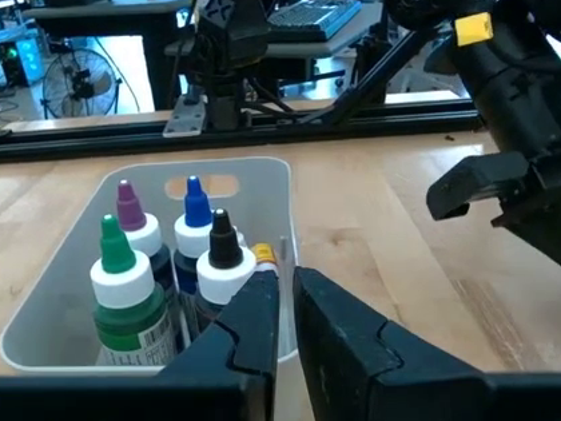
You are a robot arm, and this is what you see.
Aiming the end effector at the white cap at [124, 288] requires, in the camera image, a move down.
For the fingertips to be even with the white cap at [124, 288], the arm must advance 70mm.
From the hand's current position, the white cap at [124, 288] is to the left.
